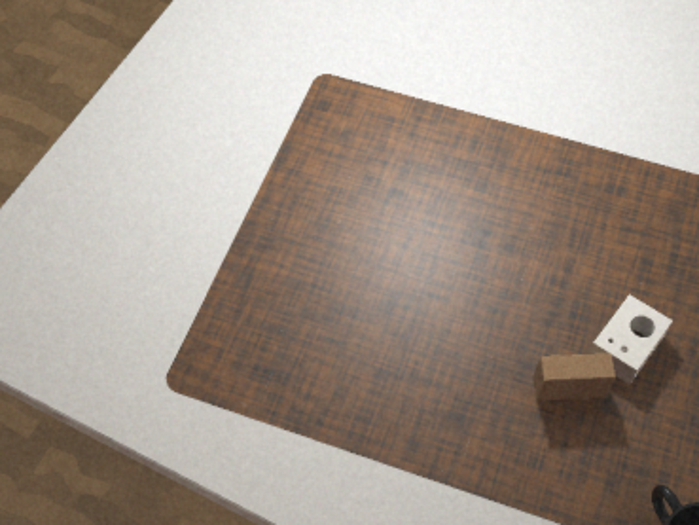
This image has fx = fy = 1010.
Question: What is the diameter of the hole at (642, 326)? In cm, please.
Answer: 2.5

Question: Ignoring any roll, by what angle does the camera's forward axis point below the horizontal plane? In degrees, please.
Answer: 58

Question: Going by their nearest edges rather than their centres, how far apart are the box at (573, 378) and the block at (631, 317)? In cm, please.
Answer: 0.8

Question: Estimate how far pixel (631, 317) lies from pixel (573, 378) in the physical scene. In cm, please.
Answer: 10.1

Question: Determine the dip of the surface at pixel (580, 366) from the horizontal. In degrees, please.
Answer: 0

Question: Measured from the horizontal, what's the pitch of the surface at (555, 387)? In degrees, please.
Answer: 88

